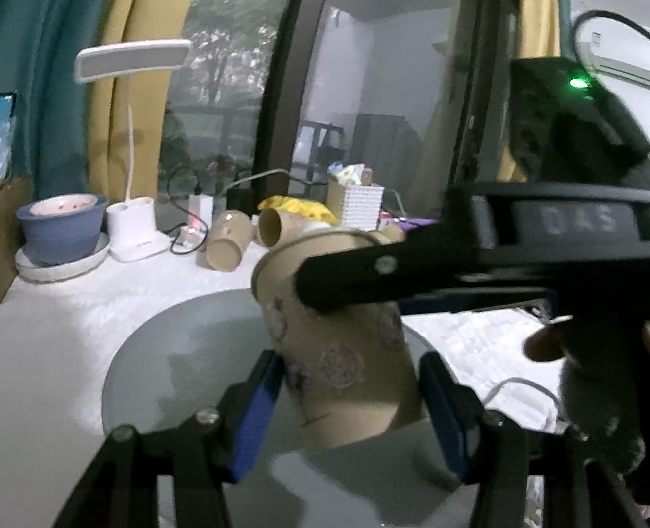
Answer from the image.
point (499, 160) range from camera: 109.3 cm
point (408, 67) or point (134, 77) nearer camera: point (134, 77)
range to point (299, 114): 63.8 cm
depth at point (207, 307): 32.1 cm
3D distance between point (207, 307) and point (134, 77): 38.5 cm
